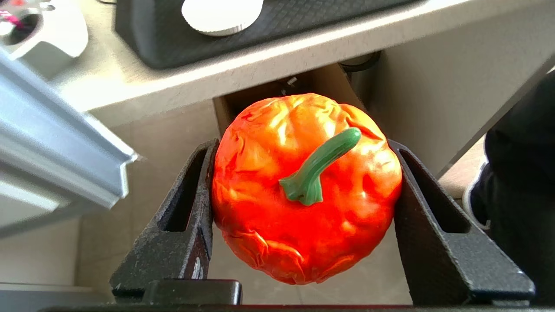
Q: Could you estimate how far the spot at <34, 177> is from the camera (cm)?
A: 27.4
Q: Can you tell how far the spot at <95, 105> is from the camera (cm)?
A: 34.5
Q: What depth would a depth sensor at the camera report for the spot at <39, 134> (cm)?
A: 26.7
Q: I want to know how far the spot at <18, 200> is from the camera. In cm, please.
A: 28.6
Q: distance camera the spot at <94, 190>
In cm, please.
A: 32.8
Q: dist the spot at <39, 134> to the spot at <95, 105> (cm)?
A: 8.8
Q: Between the spot at <94, 190> and the spot at <20, 93>, what's the distance (cm)?
A: 12.3
